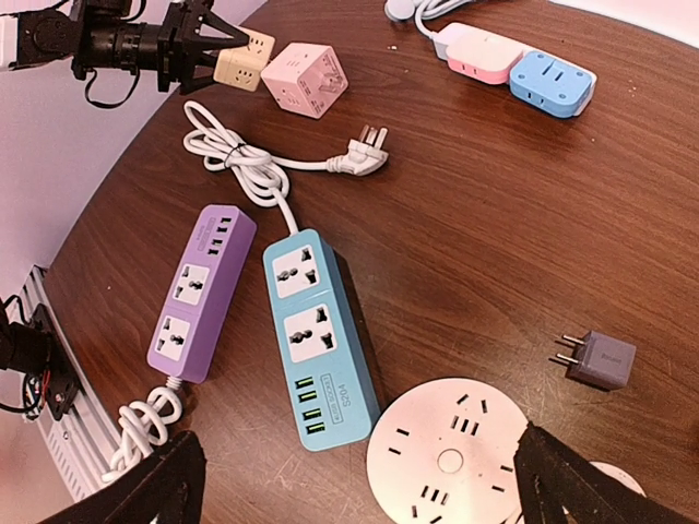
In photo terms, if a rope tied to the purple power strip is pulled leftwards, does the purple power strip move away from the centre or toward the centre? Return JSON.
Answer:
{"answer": "away from the centre"}
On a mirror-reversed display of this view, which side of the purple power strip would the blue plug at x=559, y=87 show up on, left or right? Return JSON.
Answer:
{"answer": "left"}
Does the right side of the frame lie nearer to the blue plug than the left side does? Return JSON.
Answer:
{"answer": "yes"}
